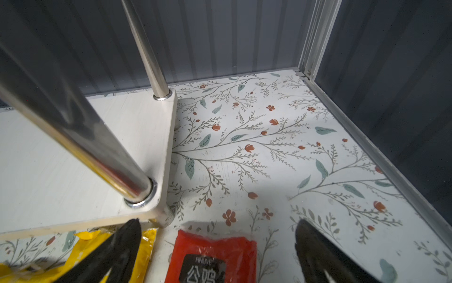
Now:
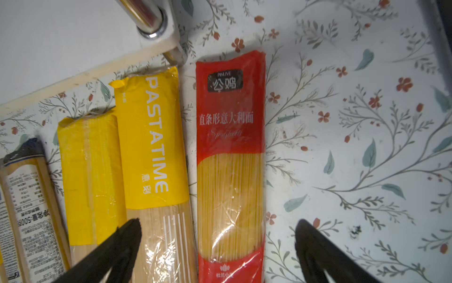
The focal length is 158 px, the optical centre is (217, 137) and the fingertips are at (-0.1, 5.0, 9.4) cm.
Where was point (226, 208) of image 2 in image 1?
out of view
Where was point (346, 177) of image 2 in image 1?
out of view
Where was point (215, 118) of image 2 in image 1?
out of view
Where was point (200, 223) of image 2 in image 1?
out of view
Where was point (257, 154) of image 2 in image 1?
out of view
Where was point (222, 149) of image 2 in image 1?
out of view
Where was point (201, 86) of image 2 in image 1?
[173, 268]
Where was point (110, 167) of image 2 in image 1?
out of view
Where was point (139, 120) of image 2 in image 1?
out of view
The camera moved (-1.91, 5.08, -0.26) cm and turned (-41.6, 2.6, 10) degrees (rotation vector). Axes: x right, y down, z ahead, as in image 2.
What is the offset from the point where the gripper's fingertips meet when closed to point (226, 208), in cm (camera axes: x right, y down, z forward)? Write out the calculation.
In image 1: out of view, so can't triangulate
Depth by eye ≈ 17.6 cm
Right of the camera ≈ 0.9 cm
Down from the camera ≈ 7.4 cm
Offset = (right, down, depth) - fingertips = (0.9, 7.4, 17.6) - (-0.1, 5.0, 9.4) = (1.0, 2.4, 8.2) cm
Would the fingertips close on that exact spot? no
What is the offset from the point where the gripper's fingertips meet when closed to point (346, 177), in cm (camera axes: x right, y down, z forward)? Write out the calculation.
In image 1: out of view, so can't triangulate
Depth by eye ≈ 18.7 cm
Right of the camera ≈ 15.3 cm
Down from the camera ≈ 4.4 cm
Offset = (right, down, depth) - fingertips = (15.3, 4.4, 18.7) - (-0.1, 5.0, 9.4) = (15.4, -0.6, 9.3) cm
Would the fingertips close on that exact spot? no
